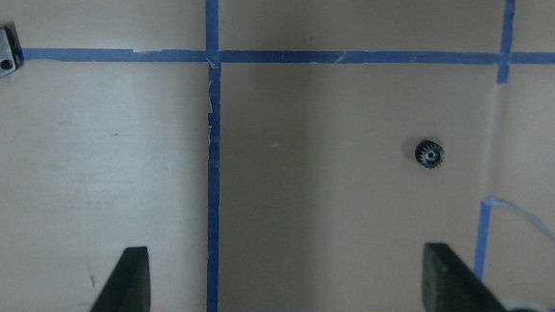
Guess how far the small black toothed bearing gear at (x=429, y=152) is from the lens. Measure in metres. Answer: 0.379 m
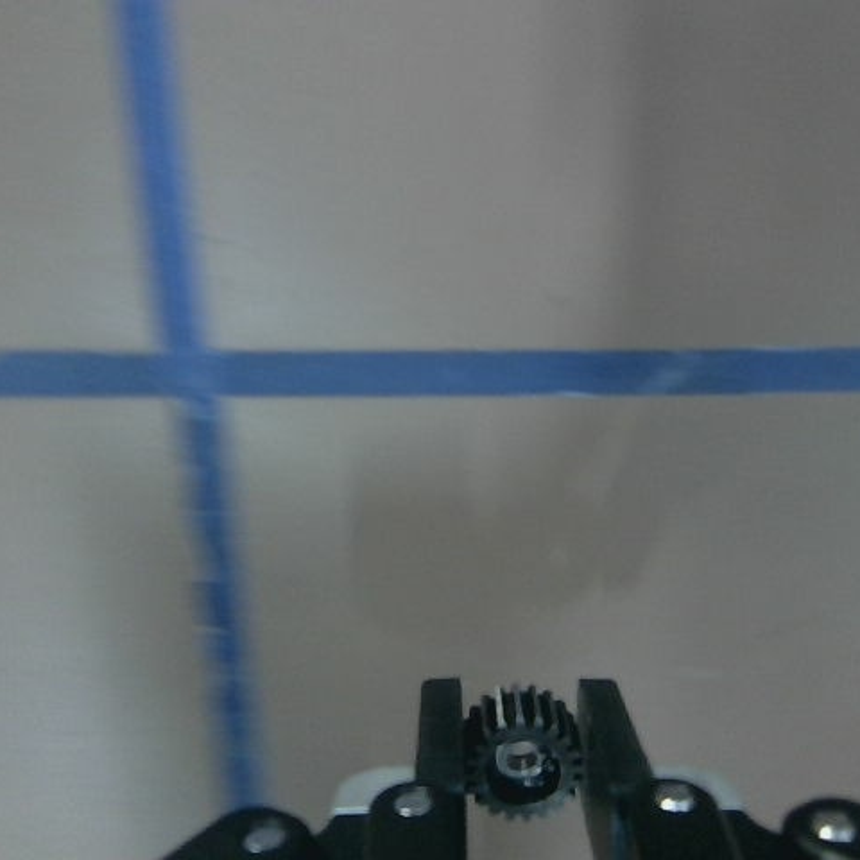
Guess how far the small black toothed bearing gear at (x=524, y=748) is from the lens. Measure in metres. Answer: 0.139 m
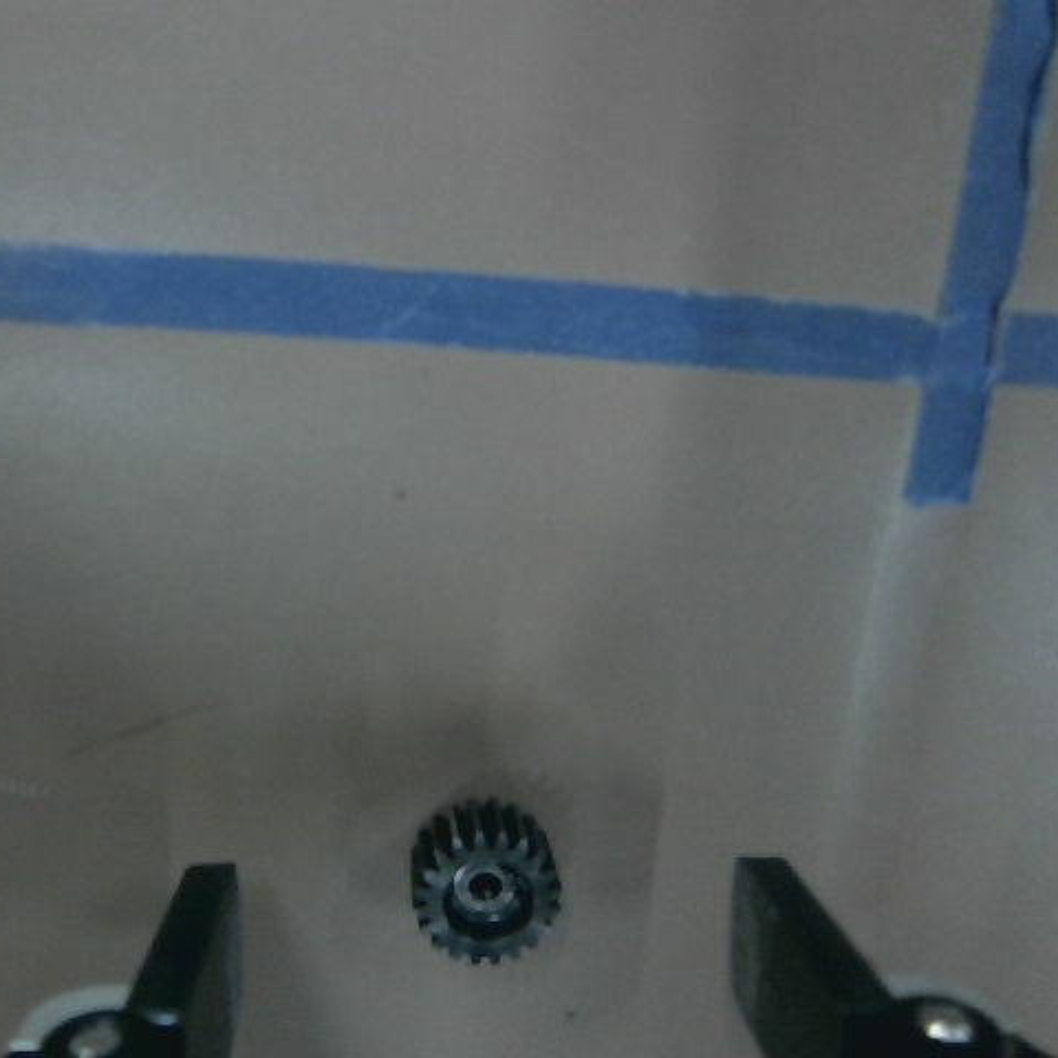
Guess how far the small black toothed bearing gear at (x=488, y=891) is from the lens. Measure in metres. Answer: 0.151 m
